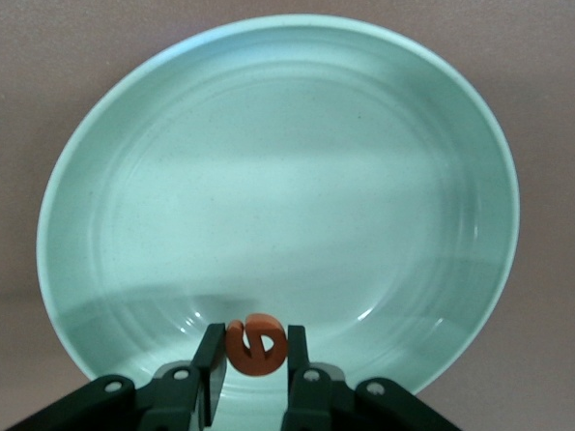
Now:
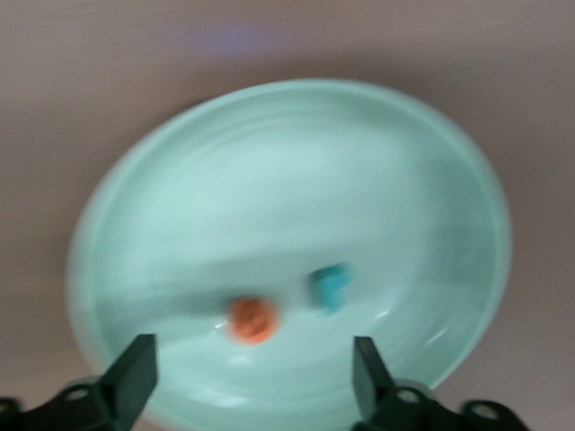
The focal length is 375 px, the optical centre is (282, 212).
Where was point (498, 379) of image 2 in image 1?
[490, 379]
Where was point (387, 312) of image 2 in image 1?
[385, 299]
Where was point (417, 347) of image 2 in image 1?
[415, 338]
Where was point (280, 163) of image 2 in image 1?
[285, 121]
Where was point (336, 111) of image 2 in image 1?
[353, 63]
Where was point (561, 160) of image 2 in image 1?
[574, 146]
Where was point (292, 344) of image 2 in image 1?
hidden
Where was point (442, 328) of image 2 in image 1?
[442, 318]
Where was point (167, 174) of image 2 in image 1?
[157, 119]
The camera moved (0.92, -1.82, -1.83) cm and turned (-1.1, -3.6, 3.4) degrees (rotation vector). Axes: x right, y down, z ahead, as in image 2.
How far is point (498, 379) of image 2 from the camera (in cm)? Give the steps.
Match in image 1: (490, 379)
Lens distortion: small
With the camera's turn undone = (490, 379) rotated by (1.1, 3.6, -3.4) degrees = (530, 363)
Disparity in x = 530 - 498 = 32 px
Pixels from centre = 530 - 282 = 248 px
Depth = (focal length · move right - pixels from centre · move ahead) / disparity = (375 · 0.92 - 248 · (-1.83)) / 32 = (345 - (-453.84)) / 32 = 798.84 / 32 = 25.0 cm
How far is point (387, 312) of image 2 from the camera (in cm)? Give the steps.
Match in image 1: (385, 299)
Lens distortion: small
With the camera's turn undone = (385, 299) rotated by (1.1, 3.6, -3.4) degrees = (415, 286)
Disparity in x = 415 - 387 = 28 px
Pixels from centre = 415 - 282 = 133 px
Depth = (focal length · move right - pixels from centre · move ahead) / disparity = (375 · 0.92 - 133 · (-1.83)) / 28 = (345 - (-243.39)) / 28 = 588.39 / 28 = 21.0 cm
